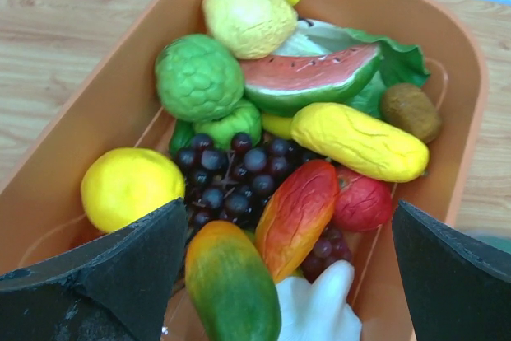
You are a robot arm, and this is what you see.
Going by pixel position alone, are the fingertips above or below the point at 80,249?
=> above
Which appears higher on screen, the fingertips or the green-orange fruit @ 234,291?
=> the fingertips
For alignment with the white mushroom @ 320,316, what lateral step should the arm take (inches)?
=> 0.9 in right
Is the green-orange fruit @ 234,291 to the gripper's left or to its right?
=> left
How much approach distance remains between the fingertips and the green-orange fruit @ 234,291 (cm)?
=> approximately 0.7 cm
